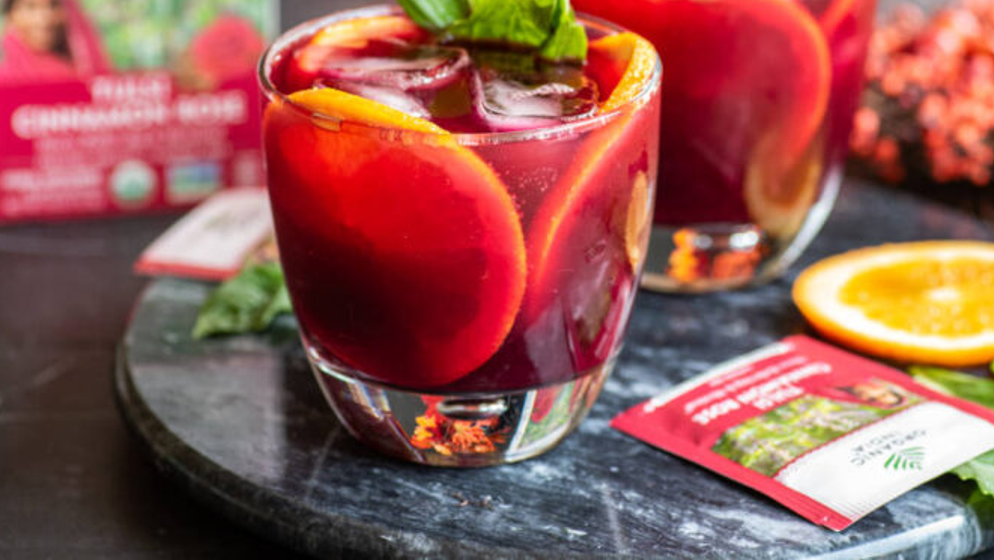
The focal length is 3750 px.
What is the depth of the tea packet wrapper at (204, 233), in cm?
90.4
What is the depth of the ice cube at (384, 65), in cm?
79.1
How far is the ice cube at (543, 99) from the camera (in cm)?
77.9
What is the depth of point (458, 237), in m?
0.78
